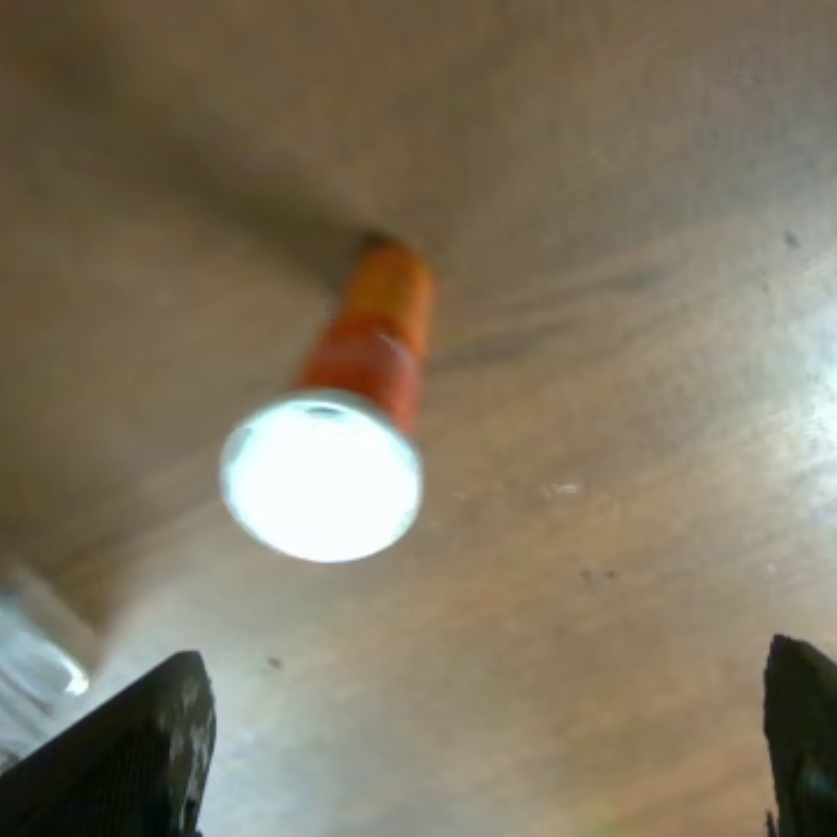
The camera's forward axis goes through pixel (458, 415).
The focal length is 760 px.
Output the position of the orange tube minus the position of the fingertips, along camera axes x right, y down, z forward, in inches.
-0.9, -2.2, 3.6
